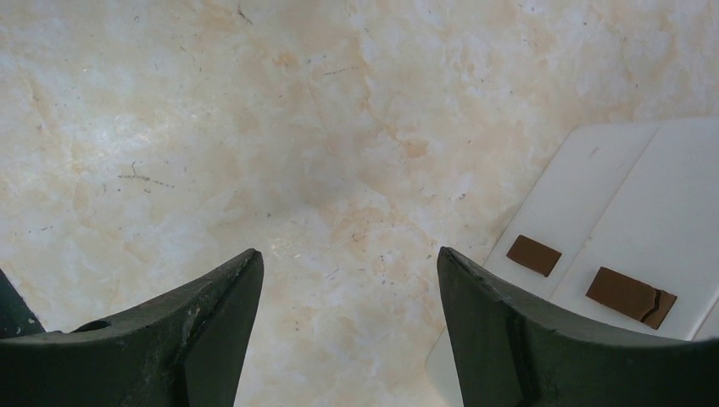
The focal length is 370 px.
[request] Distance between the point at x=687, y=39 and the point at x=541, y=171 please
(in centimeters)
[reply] 19.6 centimeters
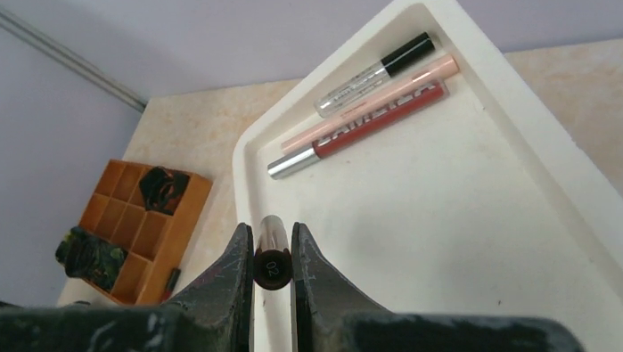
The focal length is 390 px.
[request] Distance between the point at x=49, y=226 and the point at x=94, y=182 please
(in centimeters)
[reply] 14.8 centimeters
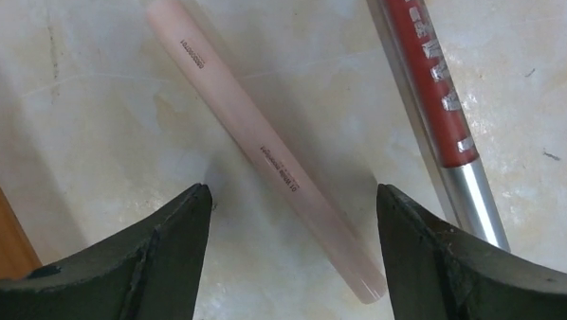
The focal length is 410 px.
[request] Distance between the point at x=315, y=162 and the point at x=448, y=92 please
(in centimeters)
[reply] 5.3 centimeters
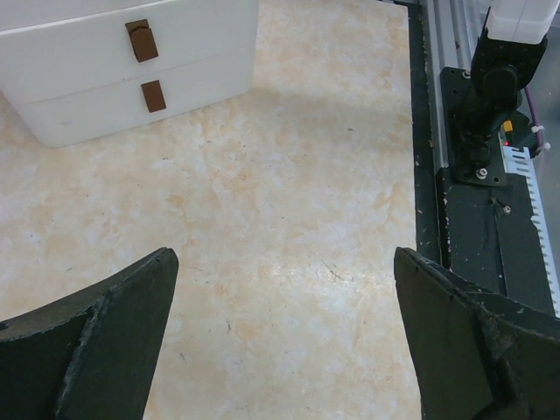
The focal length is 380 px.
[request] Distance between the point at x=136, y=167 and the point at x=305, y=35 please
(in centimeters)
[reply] 32.2 centimeters
